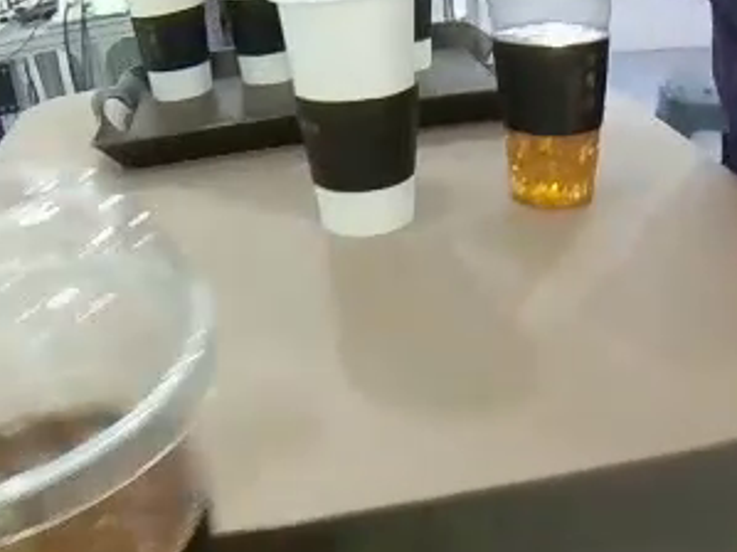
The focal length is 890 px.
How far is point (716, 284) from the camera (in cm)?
46.1
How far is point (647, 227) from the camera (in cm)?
53.1
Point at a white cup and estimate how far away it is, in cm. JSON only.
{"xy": [348, 1], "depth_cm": 46.5}
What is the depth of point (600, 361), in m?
0.412
